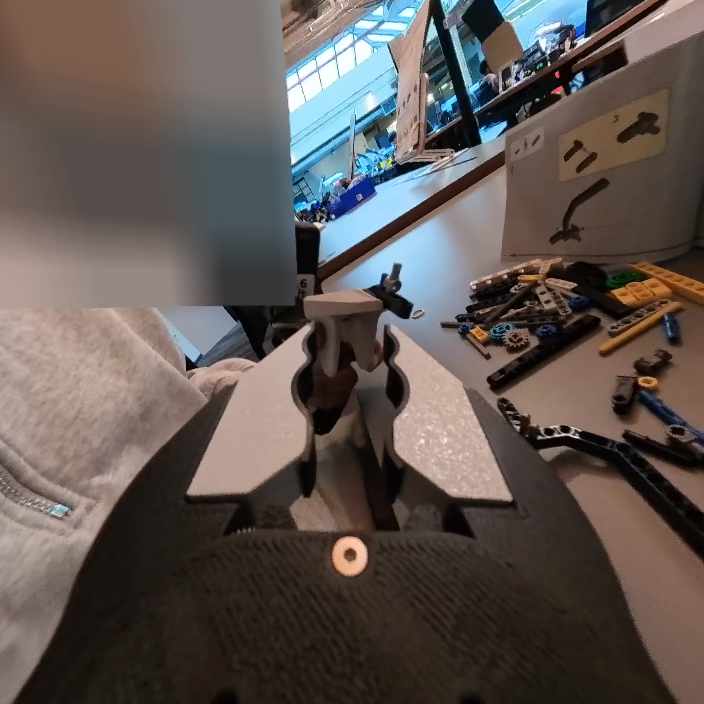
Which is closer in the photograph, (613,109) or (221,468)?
(221,468)

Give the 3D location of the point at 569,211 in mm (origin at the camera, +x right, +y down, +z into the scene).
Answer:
(193, -124, 262)

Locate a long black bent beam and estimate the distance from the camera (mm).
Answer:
[594, 446], 141 mm

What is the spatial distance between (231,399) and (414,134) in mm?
1357

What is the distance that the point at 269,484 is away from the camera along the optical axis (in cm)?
6.5

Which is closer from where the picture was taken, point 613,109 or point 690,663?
point 690,663

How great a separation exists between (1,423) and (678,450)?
30.9cm

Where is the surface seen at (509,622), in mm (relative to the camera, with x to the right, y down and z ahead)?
(23, 39, 43)

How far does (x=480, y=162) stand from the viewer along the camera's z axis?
789mm

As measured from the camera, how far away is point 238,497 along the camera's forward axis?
0.062m

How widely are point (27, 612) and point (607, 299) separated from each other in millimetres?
349

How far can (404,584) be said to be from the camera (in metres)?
0.047

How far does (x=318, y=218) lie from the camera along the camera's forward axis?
2.641 m

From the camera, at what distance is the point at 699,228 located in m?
0.209

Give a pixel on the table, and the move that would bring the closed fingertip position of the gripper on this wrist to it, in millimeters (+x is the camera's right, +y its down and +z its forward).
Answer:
(455, 389), offset (32, 26, -60)

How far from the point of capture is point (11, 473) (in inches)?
5.23

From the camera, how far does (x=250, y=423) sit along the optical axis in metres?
0.080

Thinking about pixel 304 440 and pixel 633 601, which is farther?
pixel 633 601

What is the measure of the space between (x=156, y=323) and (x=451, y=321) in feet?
0.953
